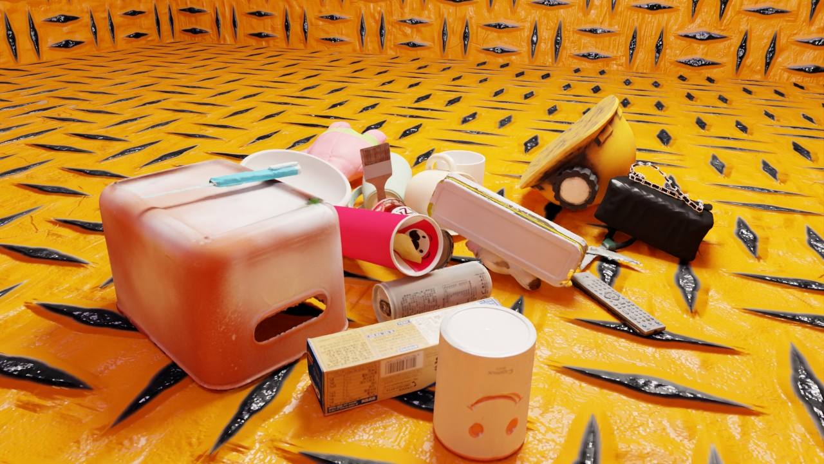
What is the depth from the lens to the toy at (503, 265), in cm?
79.2
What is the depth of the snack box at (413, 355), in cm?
58.3
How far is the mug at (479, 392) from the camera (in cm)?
50.6
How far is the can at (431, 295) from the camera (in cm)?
68.9
